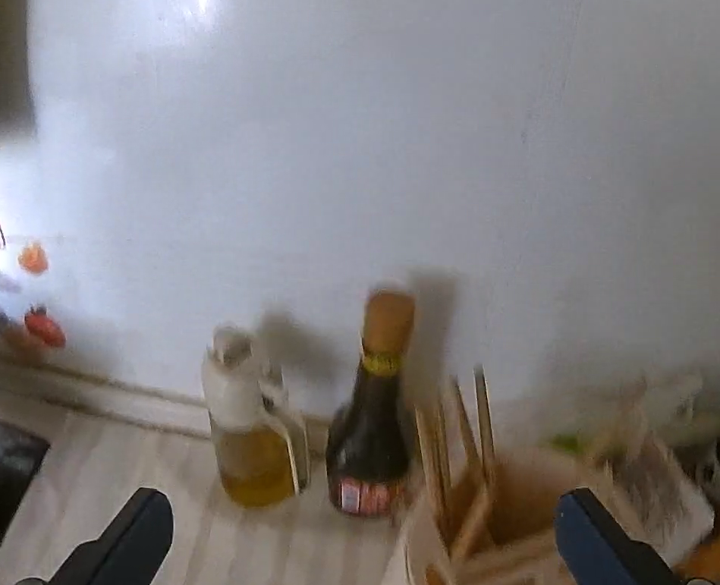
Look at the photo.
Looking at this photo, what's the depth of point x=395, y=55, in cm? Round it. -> Roughly 25 centimeters.
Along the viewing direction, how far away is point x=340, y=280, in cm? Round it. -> Estimated at 35 centimeters.
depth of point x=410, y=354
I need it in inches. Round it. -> Point x=410, y=354 sits about 15 inches away.
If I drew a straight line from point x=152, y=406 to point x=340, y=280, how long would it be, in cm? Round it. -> Straight line: 27 centimeters.
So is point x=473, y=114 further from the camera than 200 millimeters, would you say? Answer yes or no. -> yes
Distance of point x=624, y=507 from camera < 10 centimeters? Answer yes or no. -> no
